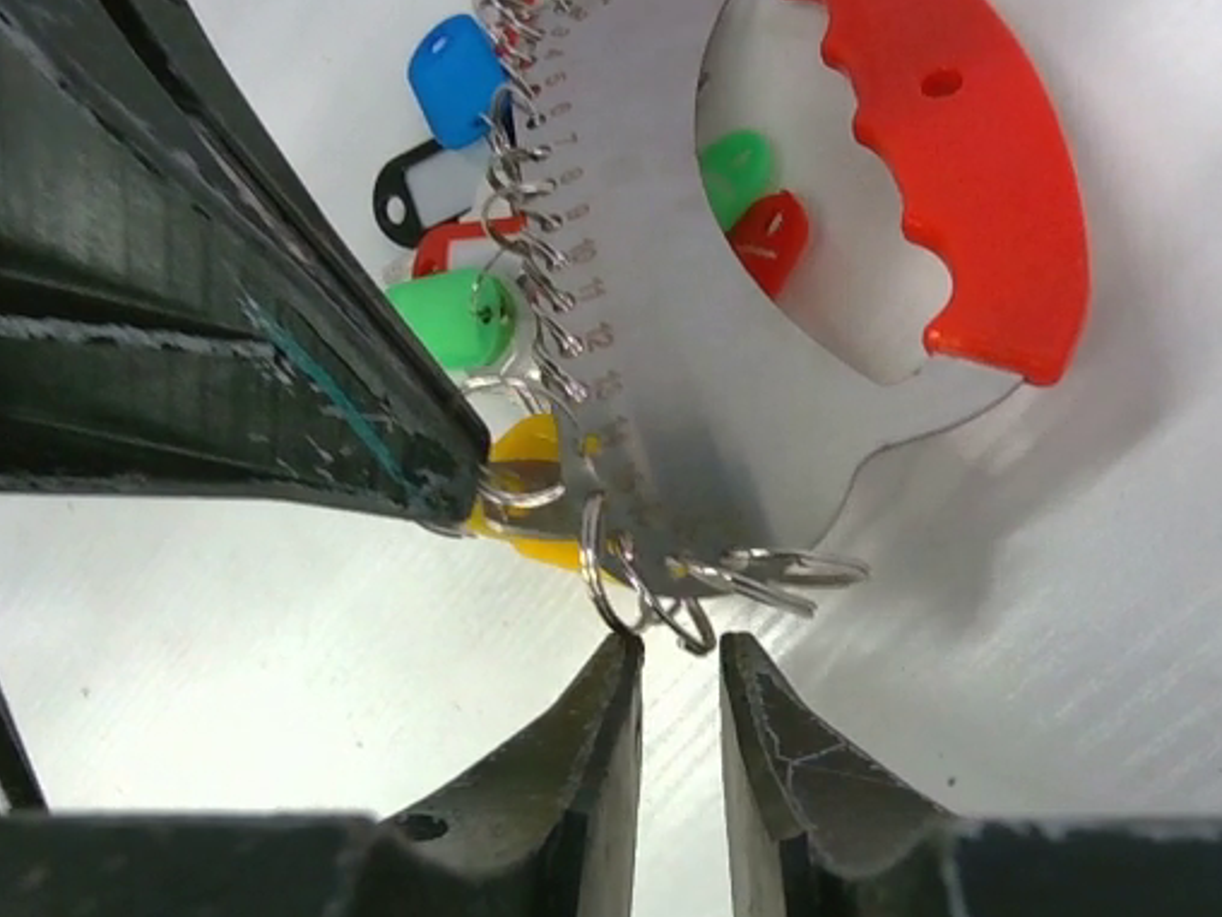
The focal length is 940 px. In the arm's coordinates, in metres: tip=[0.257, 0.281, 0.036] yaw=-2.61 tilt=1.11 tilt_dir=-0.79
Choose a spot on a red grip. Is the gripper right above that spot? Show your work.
Red grip: at (958, 116)
Spot straight below the gripper: (748, 655)
Gap right in the image ≈ 0.046 m
Gap up in the image ≈ 0.084 m
Image right, in the arm's axes = (cos(yaw), sin(yaw)) = (cos(-2.61), sin(-2.61)) = (-0.862, -0.507)
Image up, in the arm's axes = (-sin(yaw), cos(yaw)) = (0.507, -0.862)
Move = gap right · image right + gap up · image up = 0.046 · (-0.862, -0.507) + 0.084 · (0.507, -0.862) = (0.003, -0.096) m
Goal = tip + move = (0.257, 0.281) + (0.003, -0.096) = (0.260, 0.185) m
Length of the move = √(0.003² + (-0.096)²) = 0.096 m
Lined up (within 0.02 m)? 0.096 ≥ 0.02, so no
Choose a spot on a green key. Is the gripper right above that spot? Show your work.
Green key: at (465, 328)
Spot straight below the gripper: (748, 655)
Gap right in the image ≈ -0.058 m
Gap up in the image ≈ 0.069 m
Image right, in the arm's axes = (cos(yaw), sin(yaw)) = (cos(-2.61), sin(-2.61)) = (-0.862, -0.507)
Image up, in the arm's axes = (-sin(yaw), cos(yaw)) = (0.507, -0.862)
Move = gap right · image right + gap up · image up = -0.058 · (-0.862, -0.507) + 0.069 · (0.507, -0.862) = (0.085, -0.030) m
Goal = tip + move = (0.257, 0.281) + (0.085, -0.030) = (0.342, 0.251) m
Length of the move = √(0.085² + (-0.030)²) = 0.090 m
Lined up (within 0.02 m)? 0.090 ≥ 0.02, so no
